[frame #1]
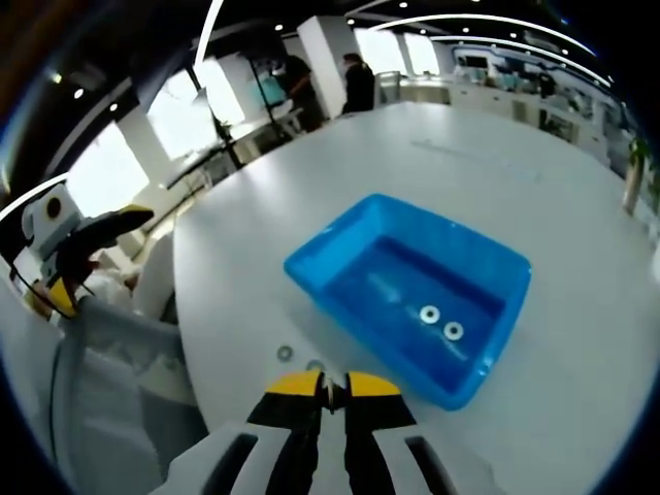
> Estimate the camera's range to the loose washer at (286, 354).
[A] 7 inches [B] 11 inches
A
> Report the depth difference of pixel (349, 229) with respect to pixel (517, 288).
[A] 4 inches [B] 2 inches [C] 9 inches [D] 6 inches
A
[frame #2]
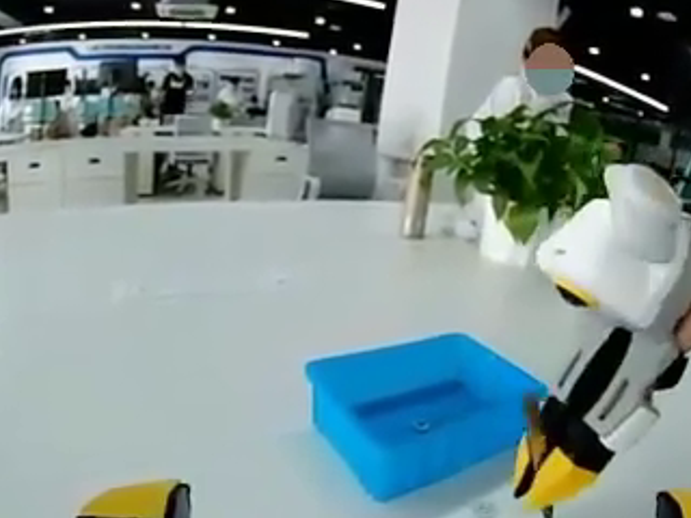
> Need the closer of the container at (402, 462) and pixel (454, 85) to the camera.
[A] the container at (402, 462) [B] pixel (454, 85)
A
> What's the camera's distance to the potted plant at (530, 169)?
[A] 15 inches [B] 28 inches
B
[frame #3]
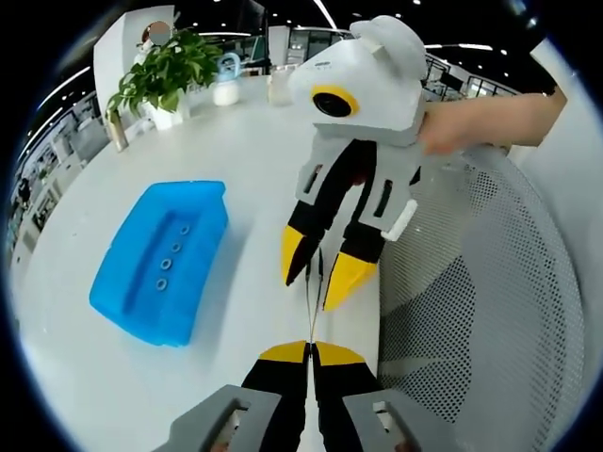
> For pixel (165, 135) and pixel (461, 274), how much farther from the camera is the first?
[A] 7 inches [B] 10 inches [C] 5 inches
B
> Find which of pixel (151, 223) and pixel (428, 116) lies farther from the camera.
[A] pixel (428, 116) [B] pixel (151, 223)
B
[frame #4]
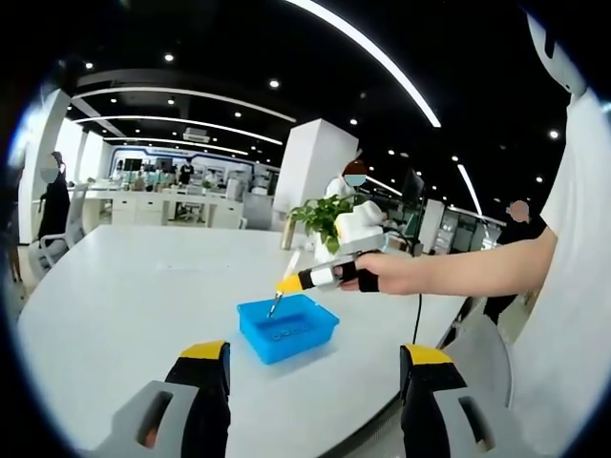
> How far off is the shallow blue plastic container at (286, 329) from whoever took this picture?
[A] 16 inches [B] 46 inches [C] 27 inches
A
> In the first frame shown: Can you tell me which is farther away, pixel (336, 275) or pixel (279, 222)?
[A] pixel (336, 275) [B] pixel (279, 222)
B
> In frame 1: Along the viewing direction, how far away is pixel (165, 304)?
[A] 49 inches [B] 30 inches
B
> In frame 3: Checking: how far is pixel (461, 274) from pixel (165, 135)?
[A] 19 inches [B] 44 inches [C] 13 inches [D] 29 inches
D
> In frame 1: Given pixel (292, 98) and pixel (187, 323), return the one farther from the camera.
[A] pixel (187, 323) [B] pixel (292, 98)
B
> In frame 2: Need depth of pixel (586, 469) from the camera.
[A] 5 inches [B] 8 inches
B
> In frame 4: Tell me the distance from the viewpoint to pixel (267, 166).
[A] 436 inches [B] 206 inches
B
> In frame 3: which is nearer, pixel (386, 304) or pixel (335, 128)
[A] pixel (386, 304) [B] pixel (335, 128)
B
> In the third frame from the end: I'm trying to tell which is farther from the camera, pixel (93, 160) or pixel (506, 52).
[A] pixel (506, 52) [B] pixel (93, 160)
A
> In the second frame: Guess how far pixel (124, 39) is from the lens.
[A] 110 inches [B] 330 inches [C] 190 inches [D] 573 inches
C
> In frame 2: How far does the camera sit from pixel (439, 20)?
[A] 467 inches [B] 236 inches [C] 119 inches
C
